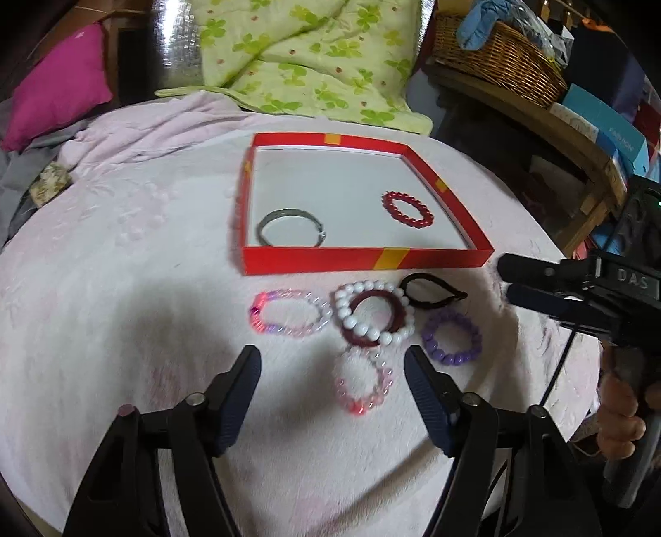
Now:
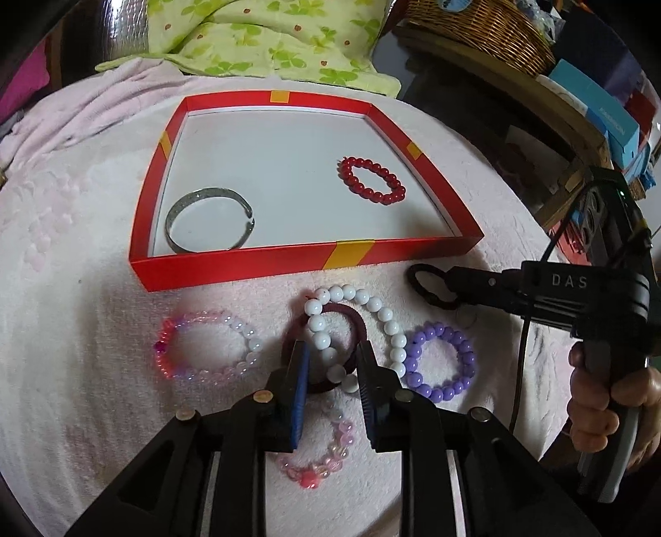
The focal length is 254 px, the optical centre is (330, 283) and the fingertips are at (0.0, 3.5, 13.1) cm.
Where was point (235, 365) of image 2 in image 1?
[311, 325]
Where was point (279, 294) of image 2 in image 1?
[342, 282]
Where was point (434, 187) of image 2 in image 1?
[457, 215]
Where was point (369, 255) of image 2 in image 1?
[406, 259]
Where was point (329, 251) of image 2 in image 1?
[378, 255]
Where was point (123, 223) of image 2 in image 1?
[214, 227]
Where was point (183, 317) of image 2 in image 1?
[273, 293]
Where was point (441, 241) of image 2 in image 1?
[462, 253]
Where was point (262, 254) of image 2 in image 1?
[332, 252]
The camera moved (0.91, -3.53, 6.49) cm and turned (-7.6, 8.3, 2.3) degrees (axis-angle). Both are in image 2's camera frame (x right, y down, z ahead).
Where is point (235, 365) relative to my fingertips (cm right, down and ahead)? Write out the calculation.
Same point in image 1: (311, 325)
Lens distortion: too large to triangulate
Depth ≈ 12.2 cm
Right of the camera ≈ -5.0 cm
Down from the camera ≈ 4.3 cm
From the fingertips = (right, down, depth) − fingertips = (-5.0, 4.3, 12.2) − (0.0, 3.5, 13.1) = (-5.0, 0.8, -0.9) cm
Would closing now pinch that exact spot? maybe
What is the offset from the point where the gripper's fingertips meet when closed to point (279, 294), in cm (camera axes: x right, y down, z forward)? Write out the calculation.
Same point in image 1: (342, 282)
Lens distortion: small
Without the rotation = (342, 282) rotated by (7.6, -8.3, -2.3) degrees = (304, 248)
Parallax in y = 248 − 294 = -46 px
Pixels from centre = 248 − 283 = -35 px
Depth = (focal length × move down − pixels from centre × move ahead) ÷ parallax = (254 × (-3.53) − (-35) × 6.49) ÷ (-46) = (-896.62 − (-227.15)) ÷ (-46) = -669.47 ÷ (-46) = 14.6 cm
Right of the camera = (x − centre x) × depth ÷ focal length = (279 − 330) × 14.6 ÷ 254 = -2.9 cm
Down from the camera = (y − centre y) × depth ÷ focal length = (294 − 283) × 14.6 ÷ 254 = 0.6 cm
From the fingertips = (right, down, depth) − fingertips = (-2.9, 0.6, 14.6) − (0.0, 3.5, 13.1) = (-2.9, -2.9, 1.5) cm
Would closing now pinch that exact spot? no
